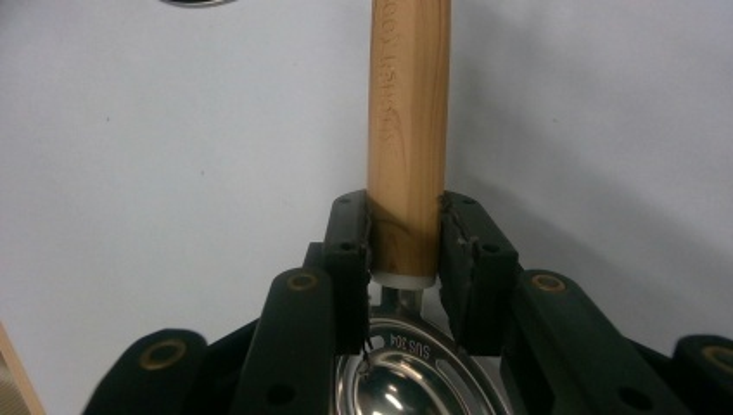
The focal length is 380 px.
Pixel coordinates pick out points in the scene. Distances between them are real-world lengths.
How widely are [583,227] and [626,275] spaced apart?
1.9 centimetres

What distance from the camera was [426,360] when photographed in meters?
0.09

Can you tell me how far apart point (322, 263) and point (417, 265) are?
0.096 feet

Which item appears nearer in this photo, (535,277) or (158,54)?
(535,277)

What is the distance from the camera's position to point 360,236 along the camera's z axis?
8.3 cm

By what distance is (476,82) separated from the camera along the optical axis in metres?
0.14

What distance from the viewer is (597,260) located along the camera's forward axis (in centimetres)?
11.8

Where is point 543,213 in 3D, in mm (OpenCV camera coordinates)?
(59, 2, 125)

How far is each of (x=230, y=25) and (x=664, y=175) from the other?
0.612 ft

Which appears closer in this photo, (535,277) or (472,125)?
(535,277)

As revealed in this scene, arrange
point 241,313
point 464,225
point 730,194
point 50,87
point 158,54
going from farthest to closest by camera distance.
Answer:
point 50,87 → point 158,54 → point 241,313 → point 730,194 → point 464,225

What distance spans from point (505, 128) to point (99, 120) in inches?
7.84

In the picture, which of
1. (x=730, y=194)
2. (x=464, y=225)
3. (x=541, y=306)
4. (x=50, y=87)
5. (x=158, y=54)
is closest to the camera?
(x=541, y=306)

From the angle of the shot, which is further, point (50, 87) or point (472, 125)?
point (50, 87)

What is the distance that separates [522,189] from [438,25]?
65 mm

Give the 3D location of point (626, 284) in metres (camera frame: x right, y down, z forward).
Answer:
(0.080, 0.024, 0.115)

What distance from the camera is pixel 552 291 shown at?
0.227 ft

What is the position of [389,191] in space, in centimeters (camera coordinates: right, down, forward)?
(0.6, -0.4, 9.6)

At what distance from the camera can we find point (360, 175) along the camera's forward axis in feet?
0.48

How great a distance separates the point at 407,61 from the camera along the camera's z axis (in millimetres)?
90

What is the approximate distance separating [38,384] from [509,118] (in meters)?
0.24

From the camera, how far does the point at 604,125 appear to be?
0.12 m

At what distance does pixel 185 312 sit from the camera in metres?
0.16
